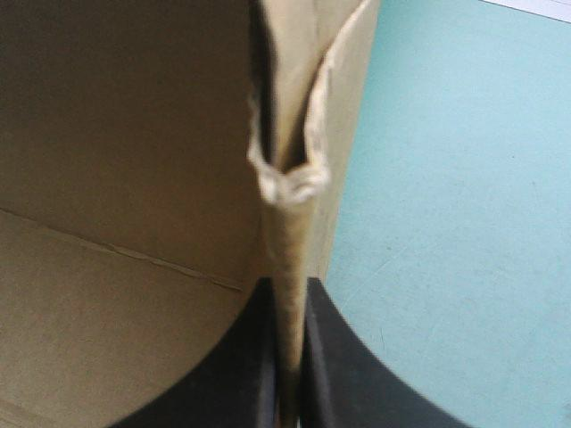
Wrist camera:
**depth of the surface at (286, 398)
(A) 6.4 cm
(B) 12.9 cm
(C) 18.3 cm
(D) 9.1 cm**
D

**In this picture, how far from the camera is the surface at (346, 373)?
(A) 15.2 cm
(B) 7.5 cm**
B

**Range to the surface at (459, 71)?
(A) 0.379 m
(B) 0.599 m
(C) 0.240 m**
A

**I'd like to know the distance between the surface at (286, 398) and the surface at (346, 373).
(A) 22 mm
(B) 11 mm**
A

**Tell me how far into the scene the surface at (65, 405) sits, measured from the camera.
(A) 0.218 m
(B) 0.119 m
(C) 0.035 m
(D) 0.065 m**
A

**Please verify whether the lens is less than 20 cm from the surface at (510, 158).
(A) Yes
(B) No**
B

